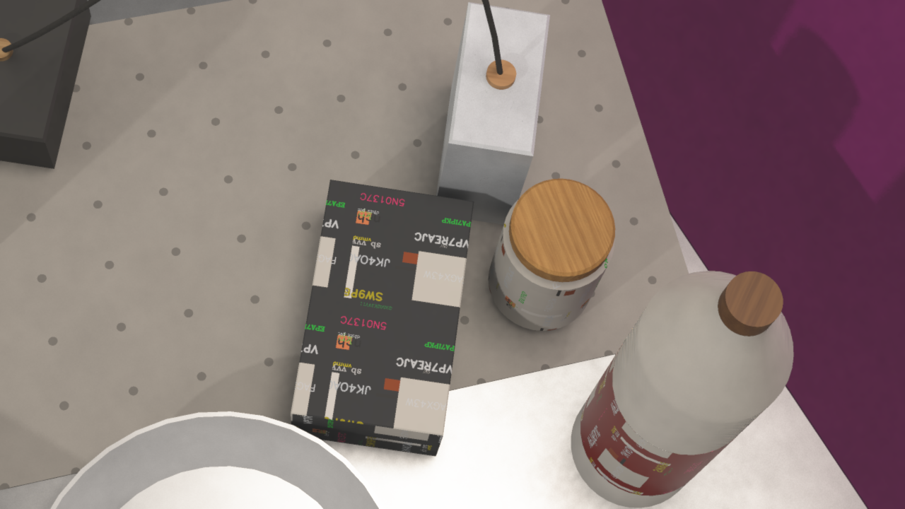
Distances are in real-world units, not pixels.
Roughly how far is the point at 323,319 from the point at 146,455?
0.478ft

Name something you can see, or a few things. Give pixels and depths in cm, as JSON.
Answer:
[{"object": "box", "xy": [382, 318], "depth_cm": 104.4}]

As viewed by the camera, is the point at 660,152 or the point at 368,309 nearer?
the point at 368,309

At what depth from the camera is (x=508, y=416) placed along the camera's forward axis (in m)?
1.09

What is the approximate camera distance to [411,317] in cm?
104.6

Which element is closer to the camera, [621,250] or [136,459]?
[136,459]

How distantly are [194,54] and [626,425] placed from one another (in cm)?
44.8

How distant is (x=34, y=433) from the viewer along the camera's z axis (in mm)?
1055

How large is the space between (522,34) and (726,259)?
23.51 inches

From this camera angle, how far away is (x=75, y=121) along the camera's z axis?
3.734ft

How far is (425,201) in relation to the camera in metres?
1.08

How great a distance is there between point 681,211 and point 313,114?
1.911 ft

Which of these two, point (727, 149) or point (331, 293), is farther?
point (727, 149)

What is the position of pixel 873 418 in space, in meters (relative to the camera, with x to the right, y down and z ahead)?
(0.390, 0.152, 1.458)

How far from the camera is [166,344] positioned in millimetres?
1085

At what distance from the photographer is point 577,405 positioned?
1.10m

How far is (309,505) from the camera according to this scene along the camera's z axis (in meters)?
1.05

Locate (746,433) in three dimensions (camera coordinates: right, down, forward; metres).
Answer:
(0.207, 0.126, 1.103)
